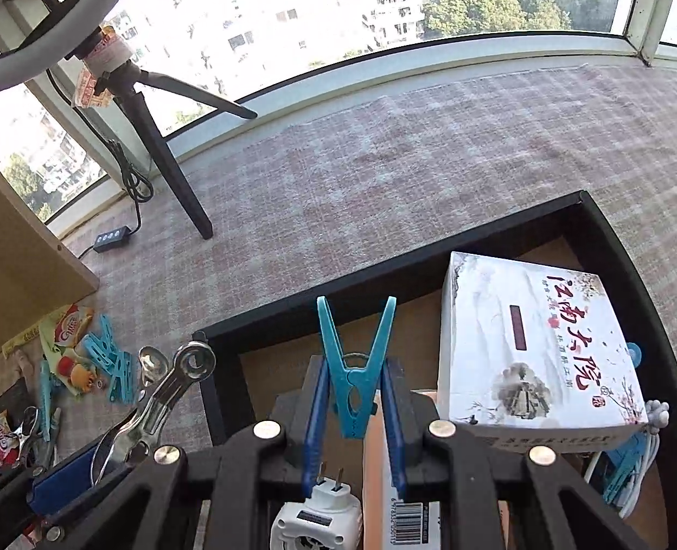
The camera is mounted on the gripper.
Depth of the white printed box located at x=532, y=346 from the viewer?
14.9 cm
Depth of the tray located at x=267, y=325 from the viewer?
22.3 cm
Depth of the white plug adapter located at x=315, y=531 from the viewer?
14.7 cm
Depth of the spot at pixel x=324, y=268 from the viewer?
27.2 cm
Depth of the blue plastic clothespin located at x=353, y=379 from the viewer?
10.6 cm
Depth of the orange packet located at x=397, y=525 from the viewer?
14.1 cm
